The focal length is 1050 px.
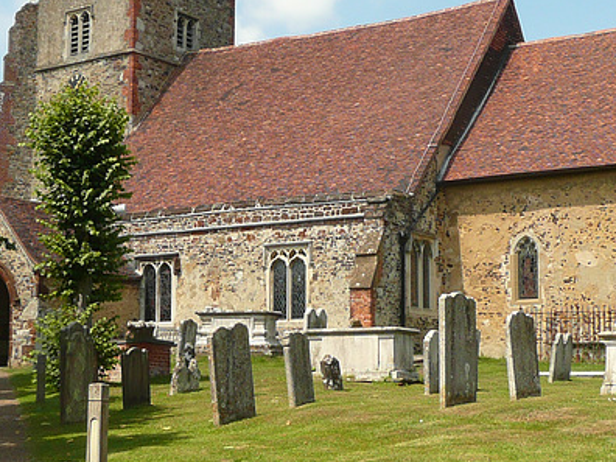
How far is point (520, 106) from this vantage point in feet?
96.5

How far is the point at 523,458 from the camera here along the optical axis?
11096 mm

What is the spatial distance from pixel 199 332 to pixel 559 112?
37.6 ft

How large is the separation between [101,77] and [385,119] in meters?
12.5

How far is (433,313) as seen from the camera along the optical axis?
2840cm

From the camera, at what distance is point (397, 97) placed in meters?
30.5

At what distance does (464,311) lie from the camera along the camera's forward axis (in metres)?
15.6

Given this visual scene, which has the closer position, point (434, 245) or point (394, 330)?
point (394, 330)

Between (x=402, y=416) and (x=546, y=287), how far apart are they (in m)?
13.7

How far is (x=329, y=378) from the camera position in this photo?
1875 cm

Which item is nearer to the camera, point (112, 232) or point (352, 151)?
point (112, 232)

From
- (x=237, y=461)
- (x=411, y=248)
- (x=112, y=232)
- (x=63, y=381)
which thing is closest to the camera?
(x=237, y=461)

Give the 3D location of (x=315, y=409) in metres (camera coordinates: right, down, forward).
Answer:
(0.10, 2.64, 15.52)

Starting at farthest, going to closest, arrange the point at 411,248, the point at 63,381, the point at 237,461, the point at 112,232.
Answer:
1. the point at 411,248
2. the point at 112,232
3. the point at 63,381
4. the point at 237,461

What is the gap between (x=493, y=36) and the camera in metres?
31.2

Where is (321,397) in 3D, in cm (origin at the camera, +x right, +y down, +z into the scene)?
(22, 275, 1739)

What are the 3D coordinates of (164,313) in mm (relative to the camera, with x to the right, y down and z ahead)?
(-4216, 2415, 30686)

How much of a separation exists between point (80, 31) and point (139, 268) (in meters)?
11.9

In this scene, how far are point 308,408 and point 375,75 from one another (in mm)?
17978

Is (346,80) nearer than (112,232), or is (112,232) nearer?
(112,232)

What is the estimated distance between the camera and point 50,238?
23.2 m

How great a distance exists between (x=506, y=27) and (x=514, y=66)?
1.61 m

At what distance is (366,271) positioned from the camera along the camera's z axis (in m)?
26.5
